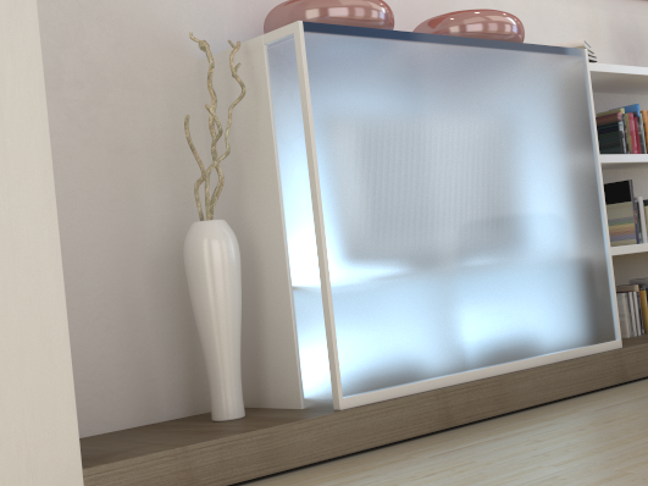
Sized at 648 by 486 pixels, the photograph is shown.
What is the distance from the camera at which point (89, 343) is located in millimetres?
4039

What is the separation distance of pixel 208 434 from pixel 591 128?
7.65 ft

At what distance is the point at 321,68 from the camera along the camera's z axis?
3.94 meters

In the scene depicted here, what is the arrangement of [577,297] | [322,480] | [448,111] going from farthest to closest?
[577,297] → [448,111] → [322,480]

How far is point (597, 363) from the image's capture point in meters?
4.71

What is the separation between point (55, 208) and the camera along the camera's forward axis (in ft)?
10.6

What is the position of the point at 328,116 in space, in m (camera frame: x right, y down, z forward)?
(0.02, -0.46, 3.94)

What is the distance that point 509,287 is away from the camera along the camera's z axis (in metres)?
4.44

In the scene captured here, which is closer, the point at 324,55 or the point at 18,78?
the point at 18,78

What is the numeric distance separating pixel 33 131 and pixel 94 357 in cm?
110

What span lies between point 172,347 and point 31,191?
1.20 m

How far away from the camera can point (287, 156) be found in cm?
401

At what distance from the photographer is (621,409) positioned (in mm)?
4102

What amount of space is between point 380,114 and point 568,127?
3.67 feet

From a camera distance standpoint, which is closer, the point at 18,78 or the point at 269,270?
the point at 18,78

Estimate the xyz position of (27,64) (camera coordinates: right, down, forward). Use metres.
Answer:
(-0.85, -0.52, 3.23)

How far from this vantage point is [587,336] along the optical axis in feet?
15.5

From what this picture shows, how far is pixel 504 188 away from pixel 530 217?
0.19m

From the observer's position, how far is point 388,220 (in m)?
4.07

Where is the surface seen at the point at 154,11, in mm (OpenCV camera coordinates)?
(-660, -908, 4326)

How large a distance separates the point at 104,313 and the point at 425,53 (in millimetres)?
1580

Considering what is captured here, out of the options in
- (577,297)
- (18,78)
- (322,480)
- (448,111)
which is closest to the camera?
(18,78)
